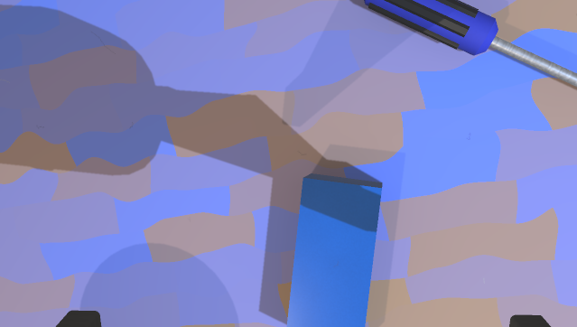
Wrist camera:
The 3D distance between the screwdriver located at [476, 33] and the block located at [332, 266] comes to 0.10 metres.
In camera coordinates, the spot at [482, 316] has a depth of 0.18 metres.
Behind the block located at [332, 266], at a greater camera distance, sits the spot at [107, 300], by 0.05 metres.
